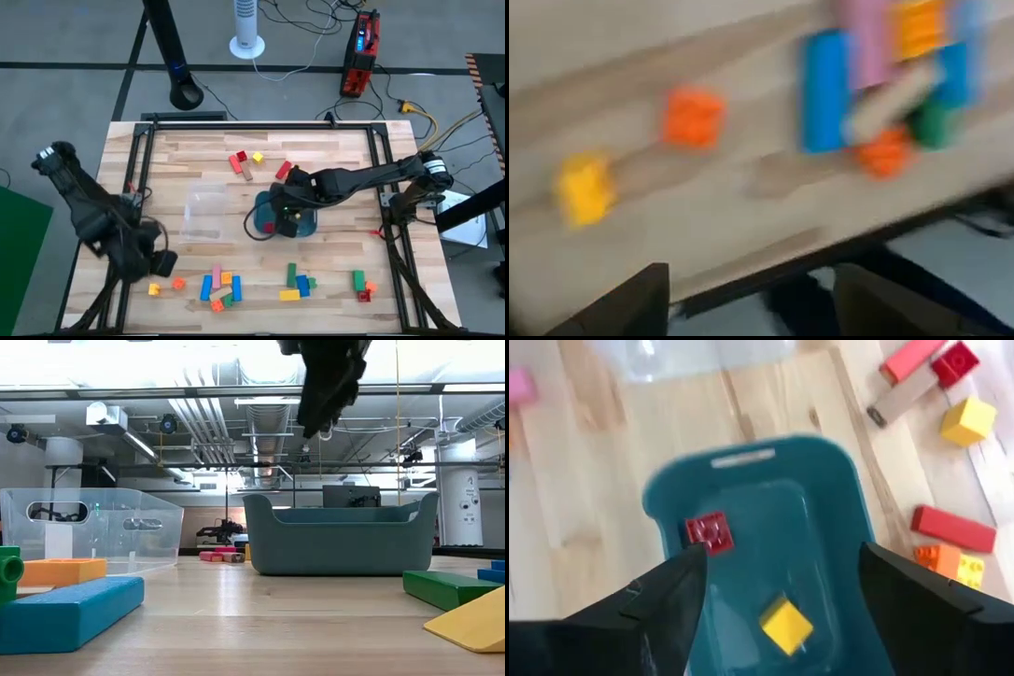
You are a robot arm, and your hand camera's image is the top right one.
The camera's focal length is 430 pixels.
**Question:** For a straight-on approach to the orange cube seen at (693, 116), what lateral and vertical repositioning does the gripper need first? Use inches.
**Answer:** Left by 0.9 in / up by 0.7 in

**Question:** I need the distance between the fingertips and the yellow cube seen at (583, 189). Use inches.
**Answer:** 6.3 in

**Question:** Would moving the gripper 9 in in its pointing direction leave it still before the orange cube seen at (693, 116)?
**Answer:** No

